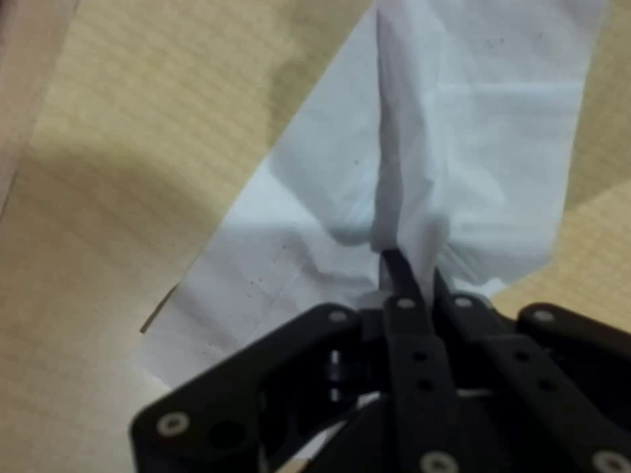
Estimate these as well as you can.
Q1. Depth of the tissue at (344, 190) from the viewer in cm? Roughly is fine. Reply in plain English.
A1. 16cm from the camera.

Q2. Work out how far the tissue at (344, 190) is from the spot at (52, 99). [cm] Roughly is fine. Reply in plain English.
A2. Straight line: 9cm.

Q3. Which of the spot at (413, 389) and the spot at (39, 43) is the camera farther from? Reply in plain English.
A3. The spot at (39, 43).

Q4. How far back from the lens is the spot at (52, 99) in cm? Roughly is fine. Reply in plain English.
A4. About 15cm.

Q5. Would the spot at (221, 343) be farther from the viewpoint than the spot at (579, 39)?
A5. Yes

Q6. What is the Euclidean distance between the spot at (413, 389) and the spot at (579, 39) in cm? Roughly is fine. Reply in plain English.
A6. The distance is about 12cm.

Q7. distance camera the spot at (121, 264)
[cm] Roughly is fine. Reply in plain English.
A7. Its depth is about 17cm.

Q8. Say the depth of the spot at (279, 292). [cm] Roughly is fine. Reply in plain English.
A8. The camera is 17cm from the spot at (279, 292).

